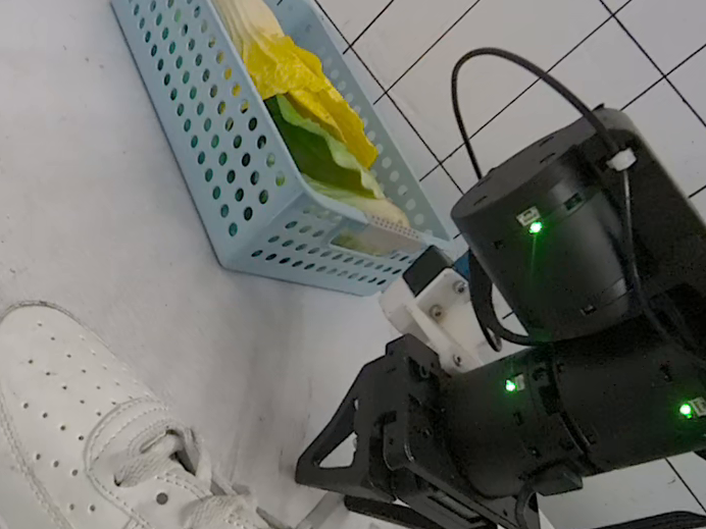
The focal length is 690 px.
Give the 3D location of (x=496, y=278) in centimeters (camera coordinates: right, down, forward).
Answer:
(4.6, 0.5, 26.0)

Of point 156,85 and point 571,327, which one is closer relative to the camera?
point 571,327

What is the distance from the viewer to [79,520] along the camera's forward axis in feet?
0.646

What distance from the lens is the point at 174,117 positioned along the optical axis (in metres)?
0.470

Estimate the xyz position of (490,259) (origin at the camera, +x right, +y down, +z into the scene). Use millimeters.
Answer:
(44, -1, 256)

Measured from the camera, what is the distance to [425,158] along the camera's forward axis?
0.658m

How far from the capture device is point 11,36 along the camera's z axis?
1.326 ft

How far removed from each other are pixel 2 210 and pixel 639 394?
280mm

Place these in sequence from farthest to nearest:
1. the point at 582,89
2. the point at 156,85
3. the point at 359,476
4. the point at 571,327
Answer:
1. the point at 582,89
2. the point at 156,85
3. the point at 359,476
4. the point at 571,327

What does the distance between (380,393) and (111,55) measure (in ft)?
1.061

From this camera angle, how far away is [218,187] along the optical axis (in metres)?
0.439

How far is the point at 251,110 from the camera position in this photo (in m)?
0.429

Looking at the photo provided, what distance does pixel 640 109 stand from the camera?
0.607m

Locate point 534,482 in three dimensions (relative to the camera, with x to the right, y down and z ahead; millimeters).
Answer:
(67, 81, 293)

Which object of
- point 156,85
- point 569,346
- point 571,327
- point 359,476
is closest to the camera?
point 571,327

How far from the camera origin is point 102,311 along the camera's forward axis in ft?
1.095

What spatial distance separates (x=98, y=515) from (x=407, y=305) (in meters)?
0.209

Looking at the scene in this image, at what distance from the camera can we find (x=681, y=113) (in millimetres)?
601

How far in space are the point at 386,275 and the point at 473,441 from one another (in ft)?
0.893

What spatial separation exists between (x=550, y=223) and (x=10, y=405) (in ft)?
0.601

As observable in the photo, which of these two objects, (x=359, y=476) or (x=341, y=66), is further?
(x=341, y=66)

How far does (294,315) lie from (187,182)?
115mm

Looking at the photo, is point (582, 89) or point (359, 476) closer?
point (359, 476)
